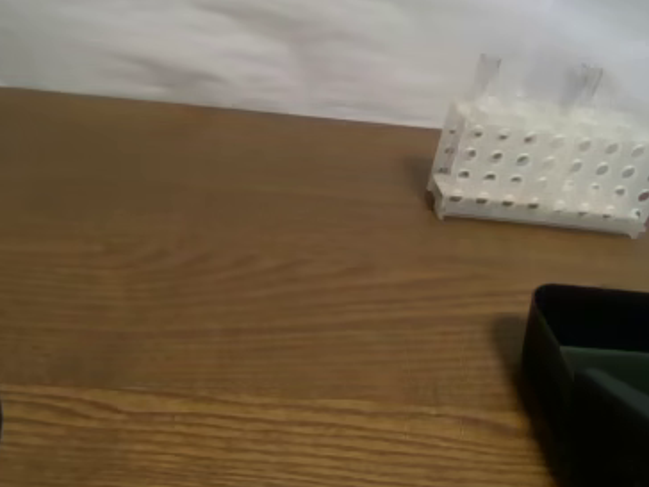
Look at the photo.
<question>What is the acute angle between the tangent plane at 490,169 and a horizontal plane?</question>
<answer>86°</answer>
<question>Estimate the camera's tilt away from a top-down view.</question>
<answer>55°</answer>
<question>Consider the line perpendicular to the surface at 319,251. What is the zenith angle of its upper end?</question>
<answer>0°</answer>
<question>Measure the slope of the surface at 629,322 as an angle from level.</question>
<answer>86°</answer>
